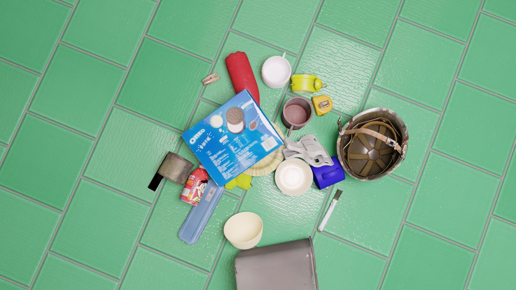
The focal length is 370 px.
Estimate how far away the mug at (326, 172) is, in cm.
112.4
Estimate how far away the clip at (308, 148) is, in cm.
111.5
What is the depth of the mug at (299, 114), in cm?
114.2
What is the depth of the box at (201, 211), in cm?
115.9
